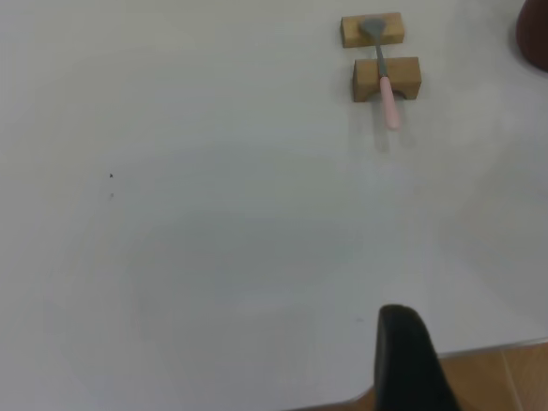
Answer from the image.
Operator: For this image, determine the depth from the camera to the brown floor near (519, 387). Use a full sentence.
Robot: The brown floor near (519, 387) appears at a camera distance of 1334 mm.
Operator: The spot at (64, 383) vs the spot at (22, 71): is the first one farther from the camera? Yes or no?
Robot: No.
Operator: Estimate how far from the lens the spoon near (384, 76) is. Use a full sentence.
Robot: From the viewpoint of this photo, the spoon near (384, 76) is 545 mm away.
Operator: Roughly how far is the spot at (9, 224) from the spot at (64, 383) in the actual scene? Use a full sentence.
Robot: As the crow flies, the spot at (9, 224) to the spot at (64, 383) is 159 mm.
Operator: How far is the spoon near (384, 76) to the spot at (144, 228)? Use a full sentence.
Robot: The spoon near (384, 76) and the spot at (144, 228) are 264 mm apart.
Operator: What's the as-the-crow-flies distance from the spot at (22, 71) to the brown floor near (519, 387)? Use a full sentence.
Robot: The spot at (22, 71) and the brown floor near (519, 387) sit about 1236 mm from each other.
